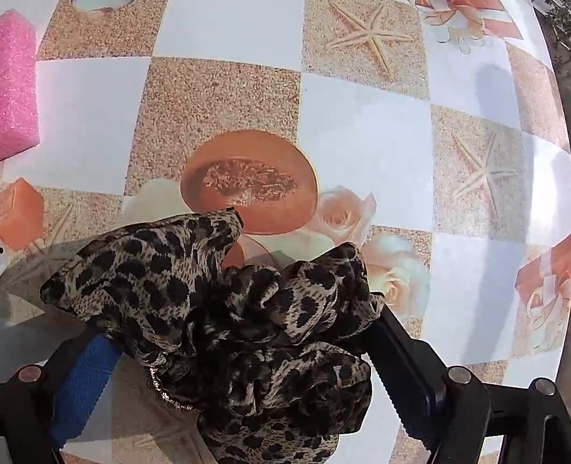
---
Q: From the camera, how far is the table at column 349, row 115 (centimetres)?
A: Approximately 13.4cm.
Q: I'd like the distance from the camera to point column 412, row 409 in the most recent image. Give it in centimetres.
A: Approximately 7.4cm.
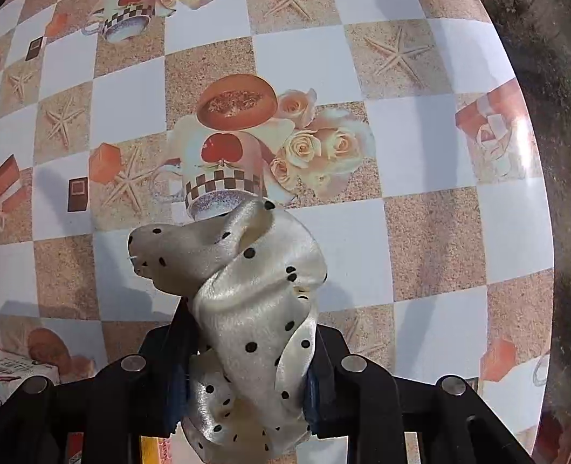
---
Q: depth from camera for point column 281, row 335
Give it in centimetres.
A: Approximately 8.8cm.
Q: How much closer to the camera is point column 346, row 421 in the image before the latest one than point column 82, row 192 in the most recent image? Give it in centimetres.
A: 11.6cm.
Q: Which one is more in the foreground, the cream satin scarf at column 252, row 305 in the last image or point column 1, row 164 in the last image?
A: The cream satin scarf at column 252, row 305 in the last image.
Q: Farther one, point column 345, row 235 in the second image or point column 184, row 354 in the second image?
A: Point column 345, row 235 in the second image.
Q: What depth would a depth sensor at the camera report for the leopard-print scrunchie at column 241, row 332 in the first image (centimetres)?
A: Approximately 9.0cm.
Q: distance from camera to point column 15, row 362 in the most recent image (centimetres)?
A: Approximately 18.7cm.
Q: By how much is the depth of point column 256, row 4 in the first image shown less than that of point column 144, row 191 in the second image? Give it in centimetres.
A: 7.5cm.
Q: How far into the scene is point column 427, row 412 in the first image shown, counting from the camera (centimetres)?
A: Approximately 6.8cm.
